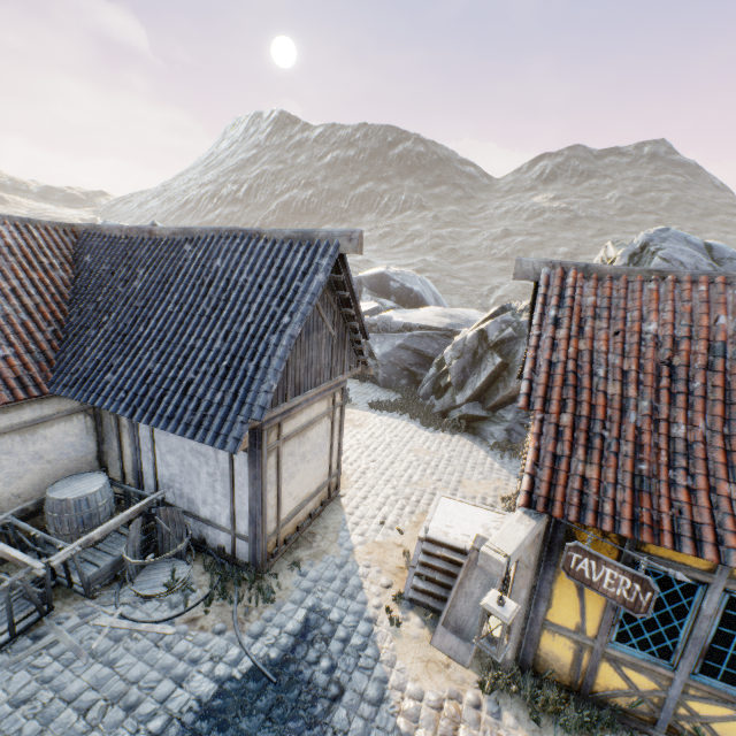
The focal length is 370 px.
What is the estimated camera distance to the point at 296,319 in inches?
228

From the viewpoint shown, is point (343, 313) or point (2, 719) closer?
point (2, 719)

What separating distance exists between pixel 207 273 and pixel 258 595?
5.70 m

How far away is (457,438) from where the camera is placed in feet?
42.5

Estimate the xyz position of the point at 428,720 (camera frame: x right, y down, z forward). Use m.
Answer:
(0.78, 4.53, 4.73)

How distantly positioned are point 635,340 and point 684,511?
2.17m

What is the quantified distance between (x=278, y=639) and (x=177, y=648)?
144cm

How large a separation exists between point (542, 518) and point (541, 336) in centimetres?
250

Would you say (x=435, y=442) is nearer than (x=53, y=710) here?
No

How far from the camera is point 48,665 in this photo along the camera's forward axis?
502cm

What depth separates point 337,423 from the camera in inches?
340

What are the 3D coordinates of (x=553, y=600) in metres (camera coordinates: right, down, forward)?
(2.49, 3.12, 4.93)

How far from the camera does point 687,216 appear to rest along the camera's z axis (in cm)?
7531

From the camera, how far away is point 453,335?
60.2 feet

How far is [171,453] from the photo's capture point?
7039 mm

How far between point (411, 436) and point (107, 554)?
28.9 ft

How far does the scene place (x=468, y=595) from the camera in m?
6.14

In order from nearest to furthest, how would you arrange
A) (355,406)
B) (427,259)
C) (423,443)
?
(423,443), (355,406), (427,259)

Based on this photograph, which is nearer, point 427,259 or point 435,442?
point 435,442

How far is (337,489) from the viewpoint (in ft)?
30.2

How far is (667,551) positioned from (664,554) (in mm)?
61

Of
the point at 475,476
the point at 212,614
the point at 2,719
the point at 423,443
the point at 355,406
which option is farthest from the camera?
the point at 355,406

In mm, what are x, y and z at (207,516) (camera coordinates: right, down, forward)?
(-3057, 2838, 7012)
